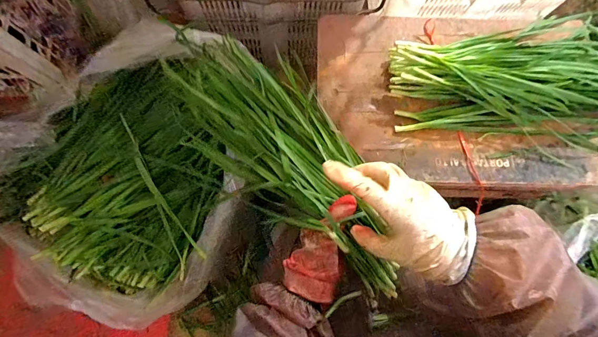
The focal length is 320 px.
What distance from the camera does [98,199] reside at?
0.55 metres

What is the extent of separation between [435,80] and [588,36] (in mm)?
349

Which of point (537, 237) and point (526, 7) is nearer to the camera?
point (537, 237)

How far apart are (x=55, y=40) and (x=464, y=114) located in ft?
2.53

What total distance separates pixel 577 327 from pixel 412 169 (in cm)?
30.1

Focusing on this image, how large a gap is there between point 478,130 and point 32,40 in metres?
0.80

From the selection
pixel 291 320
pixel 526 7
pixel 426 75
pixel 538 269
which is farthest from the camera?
pixel 526 7

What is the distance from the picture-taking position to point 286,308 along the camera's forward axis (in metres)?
0.35

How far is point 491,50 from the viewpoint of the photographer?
0.52 metres

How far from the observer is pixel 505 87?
19.77 inches

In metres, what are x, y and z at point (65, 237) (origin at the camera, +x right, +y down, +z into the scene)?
(-0.373, 0.111, 0.508)

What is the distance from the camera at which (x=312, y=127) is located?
404mm

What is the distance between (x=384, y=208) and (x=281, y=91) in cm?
21.6

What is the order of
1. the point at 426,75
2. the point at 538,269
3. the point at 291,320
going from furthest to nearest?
1. the point at 426,75
2. the point at 291,320
3. the point at 538,269

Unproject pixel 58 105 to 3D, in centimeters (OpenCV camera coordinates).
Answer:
(-44.8, -11.7, 59.3)

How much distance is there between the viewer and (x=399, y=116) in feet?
1.80

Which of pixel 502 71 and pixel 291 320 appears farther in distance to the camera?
pixel 502 71

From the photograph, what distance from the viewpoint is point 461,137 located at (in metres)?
0.54

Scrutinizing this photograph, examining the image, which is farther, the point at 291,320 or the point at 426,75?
the point at 426,75

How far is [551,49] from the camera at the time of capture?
53.6cm

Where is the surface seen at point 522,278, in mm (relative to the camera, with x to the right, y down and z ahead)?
(180, 88, 255)

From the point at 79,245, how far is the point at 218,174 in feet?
0.81

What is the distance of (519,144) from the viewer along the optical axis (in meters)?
0.55
